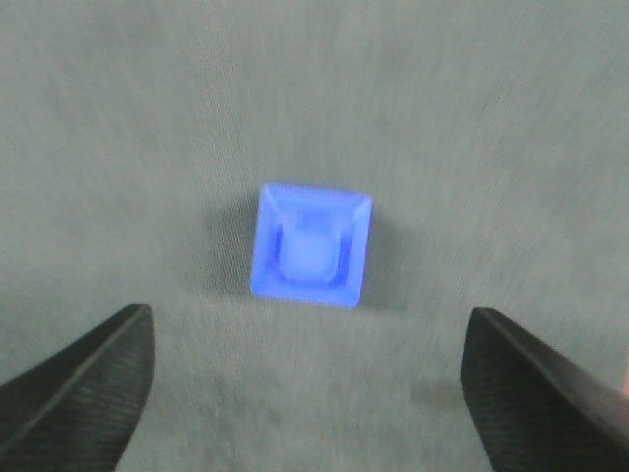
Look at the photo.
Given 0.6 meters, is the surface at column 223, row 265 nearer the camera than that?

yes

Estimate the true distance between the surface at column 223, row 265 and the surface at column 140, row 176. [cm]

It comes to 6.6 centimeters.

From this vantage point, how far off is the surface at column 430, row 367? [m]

The depth is 0.269 meters.

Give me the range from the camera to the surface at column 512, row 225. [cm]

It's roughly 26.2 centimeters from the lens.

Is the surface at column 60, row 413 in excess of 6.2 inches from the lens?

no

